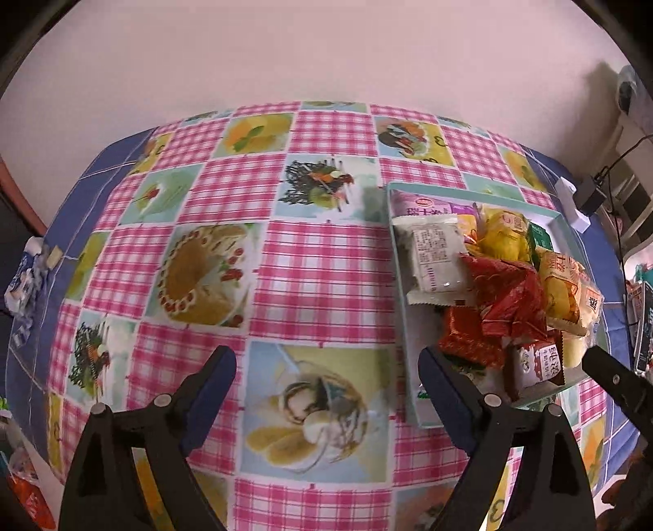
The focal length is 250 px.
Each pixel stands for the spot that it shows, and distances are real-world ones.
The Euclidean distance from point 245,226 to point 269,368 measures one hundred forty-five millimetres.
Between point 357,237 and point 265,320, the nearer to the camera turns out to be point 265,320.
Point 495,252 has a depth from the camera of one hundred ninety millimetres.
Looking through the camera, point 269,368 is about one hundred eighty-seven millimetres away.
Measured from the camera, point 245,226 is two hundred forty-nine millimetres away.
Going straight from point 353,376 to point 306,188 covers two hundred seven millimetres.
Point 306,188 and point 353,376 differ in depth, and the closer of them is point 353,376.
